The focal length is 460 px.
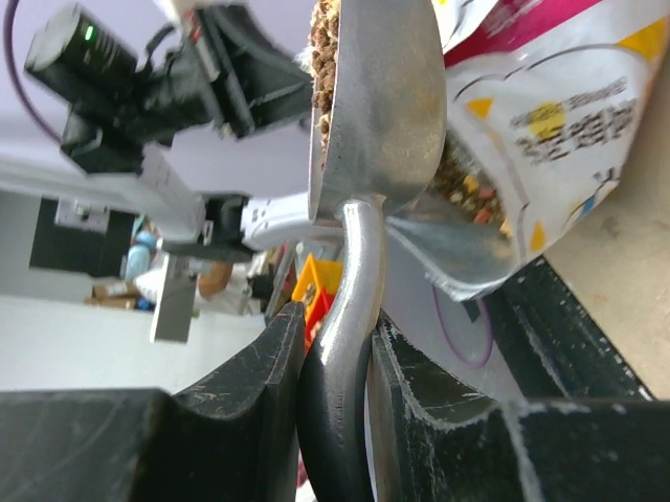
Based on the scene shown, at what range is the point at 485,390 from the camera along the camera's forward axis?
521 millimetres

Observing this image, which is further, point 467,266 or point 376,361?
point 467,266

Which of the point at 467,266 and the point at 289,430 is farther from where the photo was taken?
the point at 467,266

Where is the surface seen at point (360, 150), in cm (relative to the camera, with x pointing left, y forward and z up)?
(-0.7, 13.2, 2.9)

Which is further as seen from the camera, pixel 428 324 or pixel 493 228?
pixel 428 324

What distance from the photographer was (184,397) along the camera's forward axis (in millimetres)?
75

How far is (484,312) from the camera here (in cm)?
54.7

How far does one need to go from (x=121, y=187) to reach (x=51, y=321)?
2752mm

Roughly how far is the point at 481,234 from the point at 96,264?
1.169 m

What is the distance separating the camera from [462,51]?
31.4cm

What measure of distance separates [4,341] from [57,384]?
429mm

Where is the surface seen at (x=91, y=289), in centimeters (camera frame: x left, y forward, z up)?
(164.9, 307.9, -26.0)

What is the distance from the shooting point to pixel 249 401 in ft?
0.230

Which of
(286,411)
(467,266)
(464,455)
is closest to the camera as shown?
(464,455)

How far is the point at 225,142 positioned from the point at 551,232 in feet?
2.032

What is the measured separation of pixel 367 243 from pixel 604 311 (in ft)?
1.184

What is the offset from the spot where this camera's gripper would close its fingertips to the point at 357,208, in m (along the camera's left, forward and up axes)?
(-0.007, -0.011, 0.041)

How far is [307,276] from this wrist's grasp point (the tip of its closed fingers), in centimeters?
85.7

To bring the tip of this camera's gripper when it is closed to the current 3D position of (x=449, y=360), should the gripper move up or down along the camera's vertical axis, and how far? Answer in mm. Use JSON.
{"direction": "down", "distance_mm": 116}

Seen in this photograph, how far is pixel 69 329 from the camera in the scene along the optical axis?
9.017 ft

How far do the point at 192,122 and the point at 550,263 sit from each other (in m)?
0.377

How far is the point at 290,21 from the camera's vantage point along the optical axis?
2.256 ft

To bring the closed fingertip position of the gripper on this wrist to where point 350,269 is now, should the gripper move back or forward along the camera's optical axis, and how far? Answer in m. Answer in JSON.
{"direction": "back", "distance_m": 0.019}

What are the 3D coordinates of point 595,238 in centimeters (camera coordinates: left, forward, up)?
(-24.6, 42.4, 1.1)

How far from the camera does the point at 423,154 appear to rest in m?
0.137

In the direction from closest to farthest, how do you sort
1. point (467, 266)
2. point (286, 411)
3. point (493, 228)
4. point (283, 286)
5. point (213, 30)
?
point (286, 411) < point (493, 228) < point (467, 266) < point (213, 30) < point (283, 286)

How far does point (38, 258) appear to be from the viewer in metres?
1.124
